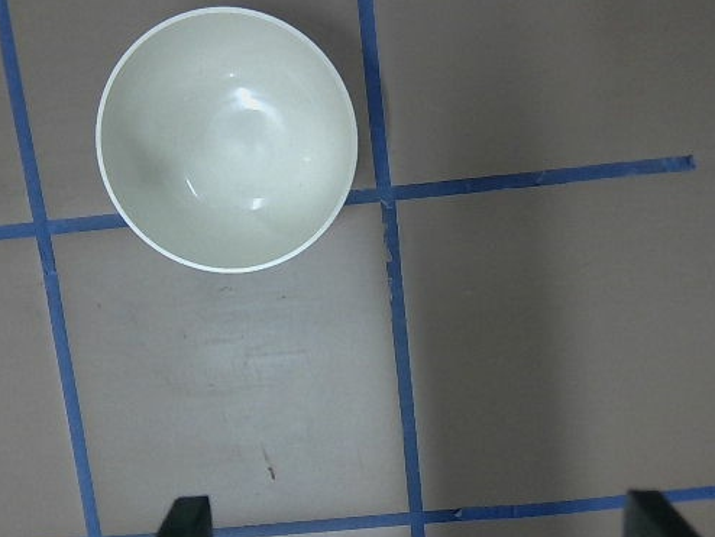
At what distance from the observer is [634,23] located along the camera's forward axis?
1.407 feet

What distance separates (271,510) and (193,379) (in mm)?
113

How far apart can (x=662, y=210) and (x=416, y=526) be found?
28.2cm

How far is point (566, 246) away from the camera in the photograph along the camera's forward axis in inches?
17.88

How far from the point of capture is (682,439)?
0.474 meters

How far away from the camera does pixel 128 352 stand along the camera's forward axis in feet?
1.565

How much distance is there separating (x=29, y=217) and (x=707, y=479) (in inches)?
20.14

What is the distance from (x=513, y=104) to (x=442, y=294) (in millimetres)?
135

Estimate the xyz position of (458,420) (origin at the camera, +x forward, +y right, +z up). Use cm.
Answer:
(47.7, 7.2, -10.8)

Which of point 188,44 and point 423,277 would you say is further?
point 423,277

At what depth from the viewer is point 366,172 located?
452 millimetres

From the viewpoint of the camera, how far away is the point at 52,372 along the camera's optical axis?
0.481 metres

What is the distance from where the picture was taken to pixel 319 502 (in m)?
0.491

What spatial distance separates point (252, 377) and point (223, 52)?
0.720 feet

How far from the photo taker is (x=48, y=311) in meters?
0.474

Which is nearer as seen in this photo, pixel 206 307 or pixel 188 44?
pixel 188 44

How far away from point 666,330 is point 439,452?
0.179m

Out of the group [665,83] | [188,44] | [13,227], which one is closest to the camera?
[188,44]

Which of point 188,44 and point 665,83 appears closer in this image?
point 188,44

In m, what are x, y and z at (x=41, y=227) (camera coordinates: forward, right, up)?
(0.465, -0.218, 0.028)

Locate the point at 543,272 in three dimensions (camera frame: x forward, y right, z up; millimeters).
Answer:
(458, 127, -3)

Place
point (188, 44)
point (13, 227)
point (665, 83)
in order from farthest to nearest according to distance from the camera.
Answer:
point (13, 227), point (665, 83), point (188, 44)

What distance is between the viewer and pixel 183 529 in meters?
0.130
